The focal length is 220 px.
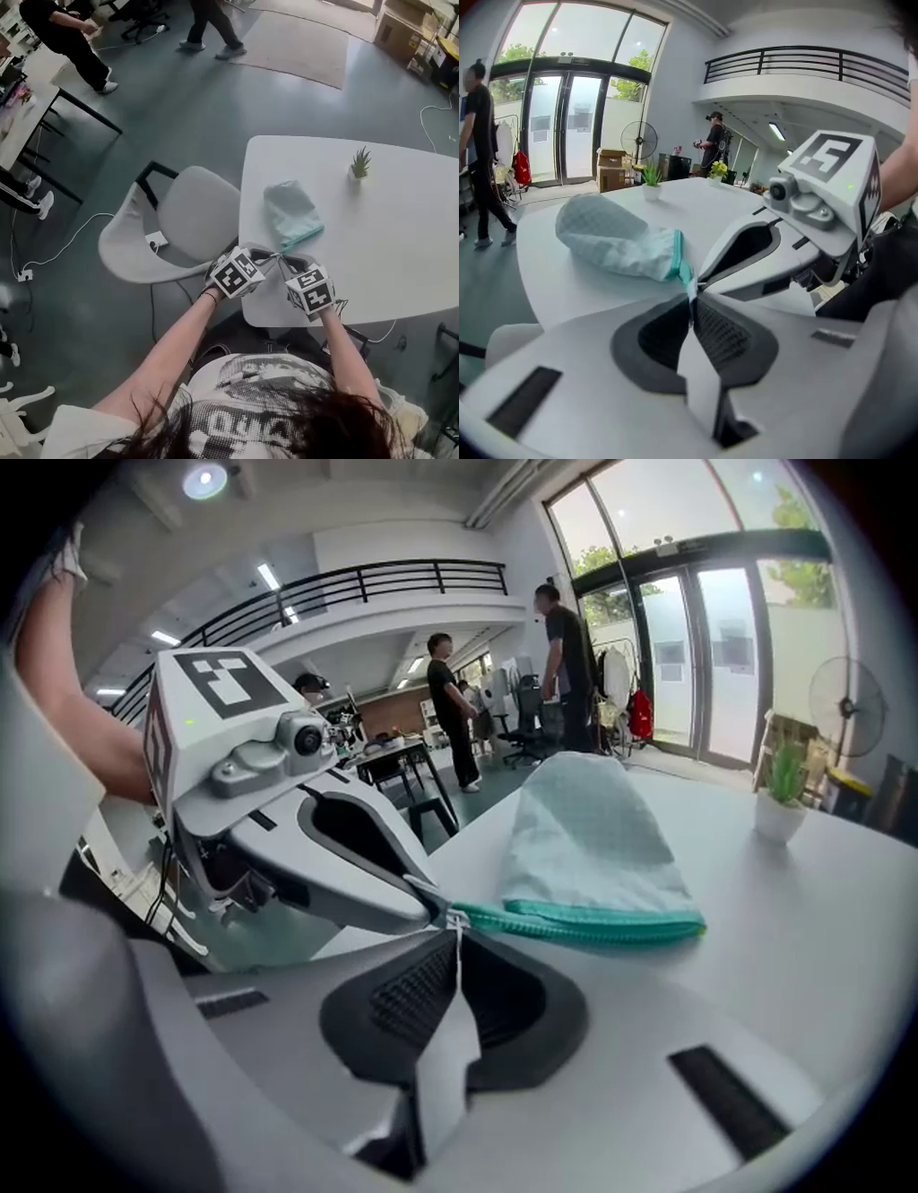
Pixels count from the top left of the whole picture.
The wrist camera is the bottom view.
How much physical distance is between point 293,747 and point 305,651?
3622mm

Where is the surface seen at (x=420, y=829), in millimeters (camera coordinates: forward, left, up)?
(760, 139, -32)

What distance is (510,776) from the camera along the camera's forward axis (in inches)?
102.64

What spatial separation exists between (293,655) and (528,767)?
357.3 cm

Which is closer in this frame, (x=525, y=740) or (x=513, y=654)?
(x=525, y=740)

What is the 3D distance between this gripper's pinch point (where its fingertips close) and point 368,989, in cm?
5.8

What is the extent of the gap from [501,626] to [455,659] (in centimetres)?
143.4

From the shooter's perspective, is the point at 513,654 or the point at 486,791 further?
the point at 513,654

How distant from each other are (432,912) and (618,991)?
0.116 m

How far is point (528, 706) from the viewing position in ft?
7.707

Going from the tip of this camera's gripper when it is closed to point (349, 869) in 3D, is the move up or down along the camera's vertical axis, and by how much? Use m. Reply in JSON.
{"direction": "up", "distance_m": 0.031}

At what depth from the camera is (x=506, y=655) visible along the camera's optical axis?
369.3 centimetres

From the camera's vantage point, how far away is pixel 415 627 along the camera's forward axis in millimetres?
2528

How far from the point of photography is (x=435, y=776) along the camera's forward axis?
5.545 feet

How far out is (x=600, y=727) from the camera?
7.976 ft

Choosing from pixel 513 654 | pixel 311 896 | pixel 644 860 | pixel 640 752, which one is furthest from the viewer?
pixel 513 654

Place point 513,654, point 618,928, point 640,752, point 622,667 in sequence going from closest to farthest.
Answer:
point 618,928, point 622,667, point 640,752, point 513,654

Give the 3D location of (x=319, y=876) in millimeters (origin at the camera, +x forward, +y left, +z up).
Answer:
(79, 58, -23)

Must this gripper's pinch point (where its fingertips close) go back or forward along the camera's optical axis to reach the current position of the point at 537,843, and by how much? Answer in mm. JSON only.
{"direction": "forward", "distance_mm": 65}

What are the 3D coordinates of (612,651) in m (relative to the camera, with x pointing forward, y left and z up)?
(1.937, -1.887, 2.104)

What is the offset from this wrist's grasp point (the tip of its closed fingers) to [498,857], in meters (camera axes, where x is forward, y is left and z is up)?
(0.106, -0.046, 0.015)

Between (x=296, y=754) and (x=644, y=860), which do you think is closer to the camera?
(x=296, y=754)

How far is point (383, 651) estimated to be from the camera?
322.7 cm

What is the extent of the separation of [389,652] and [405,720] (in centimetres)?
148.1

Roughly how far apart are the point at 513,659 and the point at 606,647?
5.674 ft

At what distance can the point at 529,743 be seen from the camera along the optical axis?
272.3 cm

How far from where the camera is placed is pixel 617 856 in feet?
0.488
